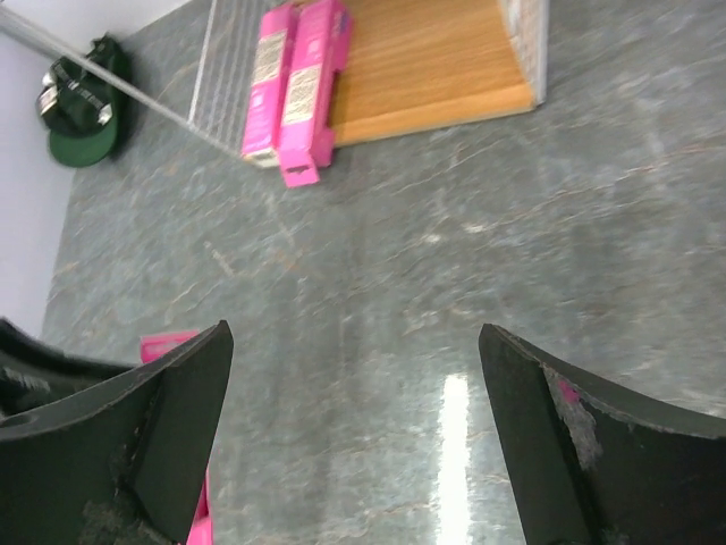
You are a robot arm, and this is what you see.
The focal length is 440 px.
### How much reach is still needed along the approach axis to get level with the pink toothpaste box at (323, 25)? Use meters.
0.350

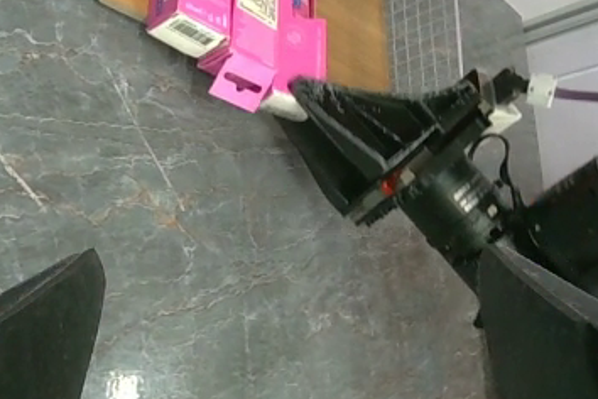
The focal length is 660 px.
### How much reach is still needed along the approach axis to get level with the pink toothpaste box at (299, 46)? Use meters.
0.264

